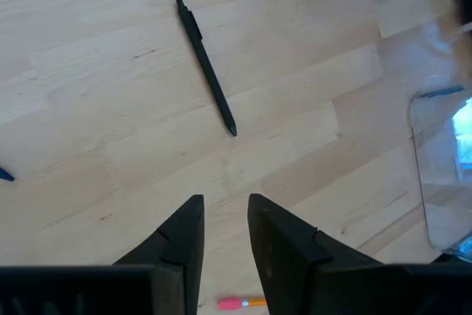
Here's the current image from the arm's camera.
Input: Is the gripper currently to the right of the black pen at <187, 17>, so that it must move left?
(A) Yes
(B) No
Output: A
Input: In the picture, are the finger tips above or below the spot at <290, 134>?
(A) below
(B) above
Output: A
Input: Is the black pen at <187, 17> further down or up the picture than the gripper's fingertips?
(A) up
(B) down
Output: A
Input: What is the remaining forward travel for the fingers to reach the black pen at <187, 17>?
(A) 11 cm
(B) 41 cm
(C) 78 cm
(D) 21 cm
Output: D
